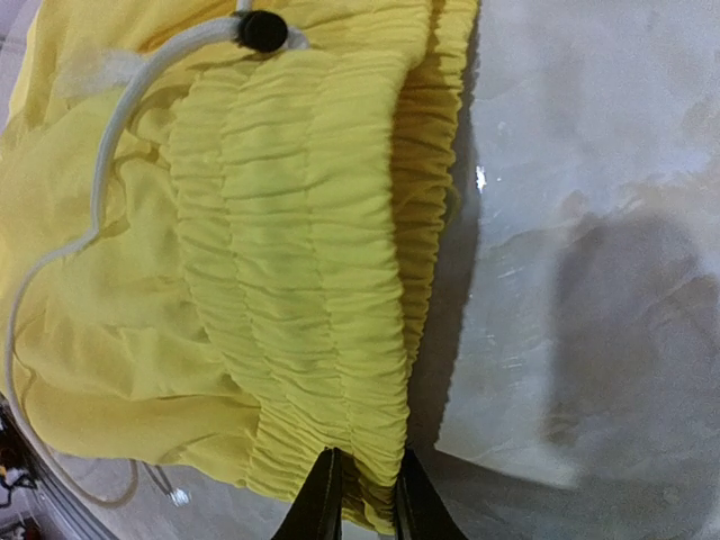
distance camera to the spot at pixel (x=318, y=334) (metres) ... 0.09
farther from lens, the spot at pixel (x=48, y=87) or the spot at pixel (x=596, y=410) ... spot at pixel (x=48, y=87)
the spot at pixel (x=585, y=27) range from camera (metres) ... 0.07
